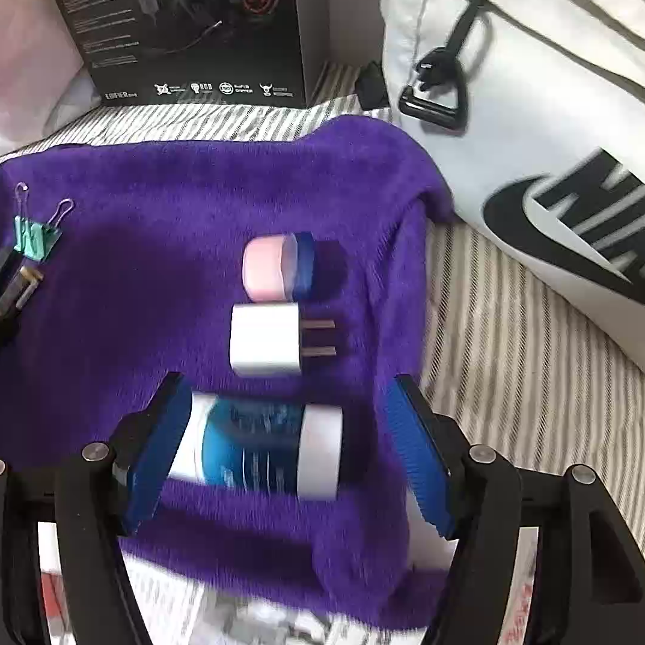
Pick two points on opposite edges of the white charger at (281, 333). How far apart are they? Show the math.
Real span ≈ 3.0 cm
Edges: (281, 302), (283, 375)
Span in pixels = √((283 - 281)² + (375 - 302)²) = 73 px
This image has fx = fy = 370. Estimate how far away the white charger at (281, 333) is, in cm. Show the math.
Depth = focal length · real span / span in pixels = 370 · 3.0 / 73 = 15.2 cm
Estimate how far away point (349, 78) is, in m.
0.289
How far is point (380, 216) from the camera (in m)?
0.178
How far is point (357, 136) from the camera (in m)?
0.188
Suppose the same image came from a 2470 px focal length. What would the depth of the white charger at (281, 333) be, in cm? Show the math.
Depth = focal length · real span / span in pixels = 2470 · 3.0 / 73 = 101.5 cm
